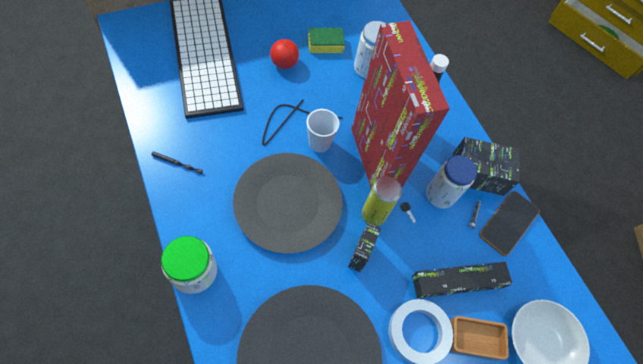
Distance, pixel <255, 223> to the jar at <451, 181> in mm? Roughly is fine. Around 392 mm, point to point.
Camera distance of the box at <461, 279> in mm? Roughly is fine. 844 mm, roughly.
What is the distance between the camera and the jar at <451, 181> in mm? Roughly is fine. Its depth is about 847 mm.
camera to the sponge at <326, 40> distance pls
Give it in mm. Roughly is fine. Its depth is about 1083 mm.
